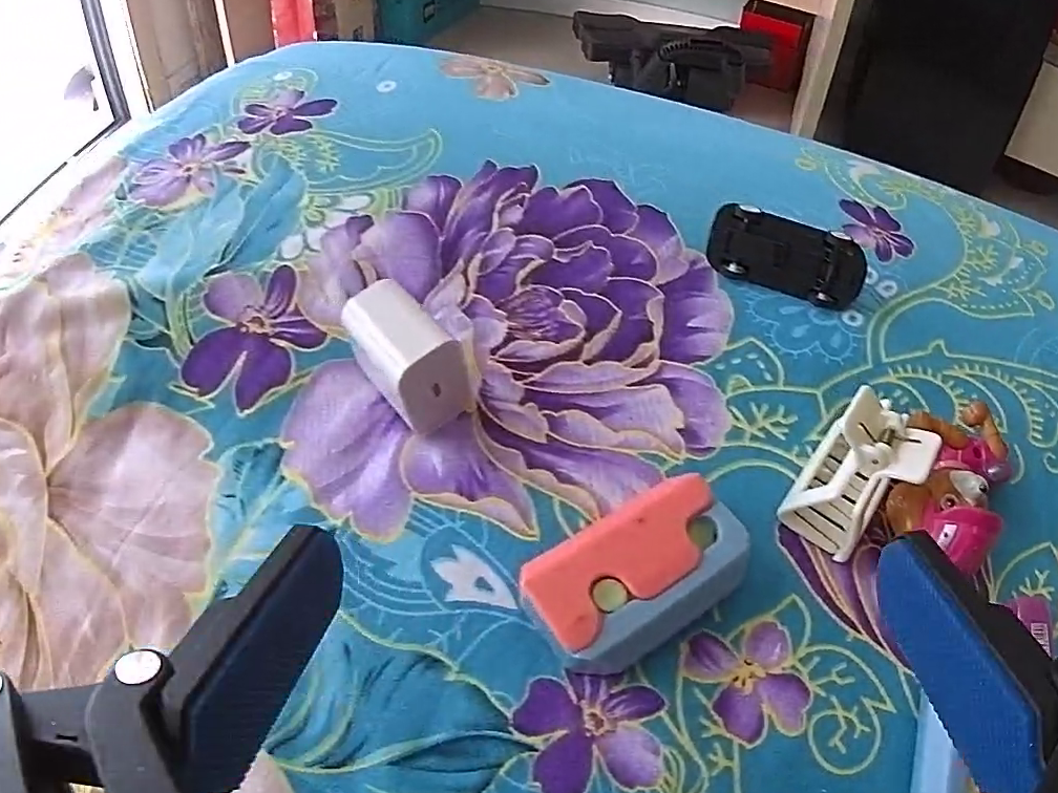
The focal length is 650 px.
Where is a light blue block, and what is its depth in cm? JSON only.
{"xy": [940, 768], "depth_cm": 14.5}
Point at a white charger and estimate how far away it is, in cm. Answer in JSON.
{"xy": [405, 359], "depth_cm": 20.5}
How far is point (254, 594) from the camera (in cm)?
8.2
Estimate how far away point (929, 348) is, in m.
0.277
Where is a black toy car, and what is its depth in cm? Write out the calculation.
Position in the image: (788, 254)
Edge pixels: (708, 232), (864, 281)
Apparent span = √((864 − 708)² + (281 − 232)²) = 164 px
Real span ≈ 7.6 cm
Distance from the camera = focal length × real span ÷ apparent span = 650 × 7.6 ÷ 164 = 30.1 cm
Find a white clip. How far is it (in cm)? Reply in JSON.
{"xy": [846, 474], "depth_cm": 19.7}
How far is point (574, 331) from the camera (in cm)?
26.8
